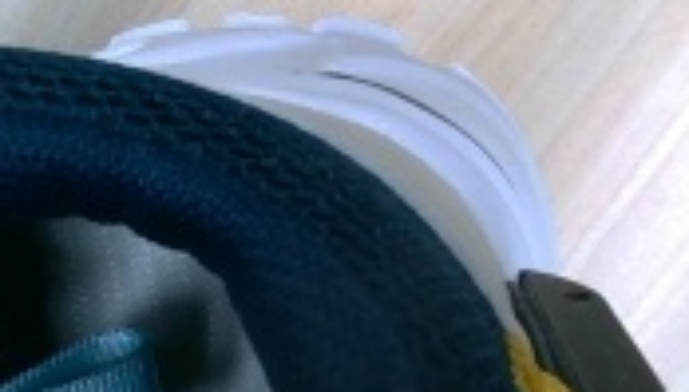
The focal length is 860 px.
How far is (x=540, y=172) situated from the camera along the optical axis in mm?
201

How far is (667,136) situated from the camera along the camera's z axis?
206mm

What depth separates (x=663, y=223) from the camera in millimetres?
208

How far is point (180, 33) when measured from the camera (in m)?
0.184

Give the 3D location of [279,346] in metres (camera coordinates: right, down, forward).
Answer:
(-0.006, 0.013, 0.075)

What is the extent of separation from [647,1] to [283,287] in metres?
0.156

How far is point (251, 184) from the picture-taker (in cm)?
7.8

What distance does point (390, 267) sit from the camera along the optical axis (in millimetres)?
76

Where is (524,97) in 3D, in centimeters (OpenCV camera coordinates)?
(4.2, -2.2, 19.9)

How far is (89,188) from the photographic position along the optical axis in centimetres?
7.9

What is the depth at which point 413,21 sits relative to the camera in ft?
0.637

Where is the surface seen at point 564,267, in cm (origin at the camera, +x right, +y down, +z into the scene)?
(5.4, 1.8, 20.7)

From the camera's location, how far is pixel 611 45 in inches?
7.89
